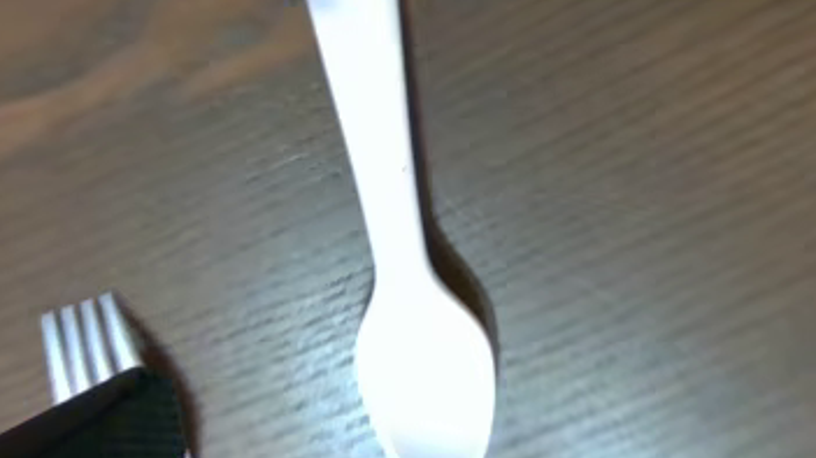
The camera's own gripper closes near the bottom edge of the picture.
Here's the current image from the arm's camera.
end effector to the white spoon at pixel [426, 363] axial (mm): 72
hand lateral shift for the white spoon at pixel [426, 363] (mm; count right as positive): -18
